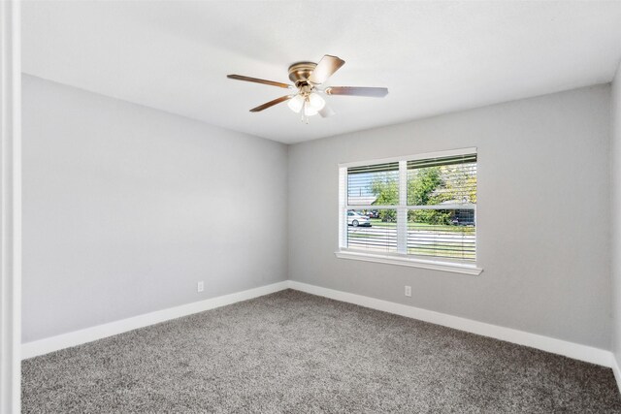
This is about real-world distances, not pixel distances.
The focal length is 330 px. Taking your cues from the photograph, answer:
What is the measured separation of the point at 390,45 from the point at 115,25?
1751 millimetres

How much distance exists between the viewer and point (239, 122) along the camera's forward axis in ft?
13.3

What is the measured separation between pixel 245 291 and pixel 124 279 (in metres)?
1.60

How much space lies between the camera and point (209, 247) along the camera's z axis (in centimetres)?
412

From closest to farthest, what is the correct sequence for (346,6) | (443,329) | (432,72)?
(346,6), (432,72), (443,329)

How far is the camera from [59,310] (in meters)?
2.92

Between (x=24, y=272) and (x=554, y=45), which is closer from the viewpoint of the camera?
(x=554, y=45)

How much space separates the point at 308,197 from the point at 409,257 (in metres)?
1.75

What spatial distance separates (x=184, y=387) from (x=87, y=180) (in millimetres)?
2078

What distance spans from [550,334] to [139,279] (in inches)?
159

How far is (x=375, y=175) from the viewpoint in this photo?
4.32 m

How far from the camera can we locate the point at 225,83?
286 centimetres

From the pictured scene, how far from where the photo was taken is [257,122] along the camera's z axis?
4.02 metres

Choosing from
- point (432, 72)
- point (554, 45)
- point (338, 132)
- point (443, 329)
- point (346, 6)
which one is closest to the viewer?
point (346, 6)

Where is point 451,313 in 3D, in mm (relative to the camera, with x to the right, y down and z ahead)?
(1530, 1157, 3562)

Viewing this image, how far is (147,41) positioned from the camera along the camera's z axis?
2203 millimetres

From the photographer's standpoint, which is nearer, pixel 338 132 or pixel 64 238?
pixel 64 238

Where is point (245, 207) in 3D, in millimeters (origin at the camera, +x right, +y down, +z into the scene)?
(-900, 14, 4582)

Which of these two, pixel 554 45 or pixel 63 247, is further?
pixel 63 247

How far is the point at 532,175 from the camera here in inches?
122

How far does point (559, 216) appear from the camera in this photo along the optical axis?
2.95 metres

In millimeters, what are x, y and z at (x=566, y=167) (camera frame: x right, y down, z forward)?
(2276, -354, 2926)

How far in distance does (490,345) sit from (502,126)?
2.12 m
